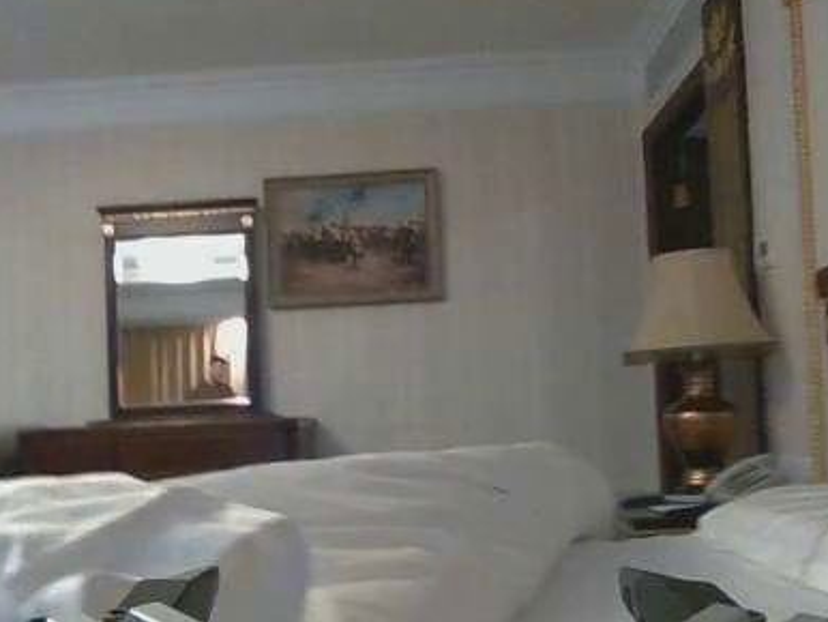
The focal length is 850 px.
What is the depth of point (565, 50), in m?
3.777
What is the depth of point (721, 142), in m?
2.745
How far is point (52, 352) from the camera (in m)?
3.885
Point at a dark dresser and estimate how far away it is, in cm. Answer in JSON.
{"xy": [172, 447], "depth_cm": 334.4}
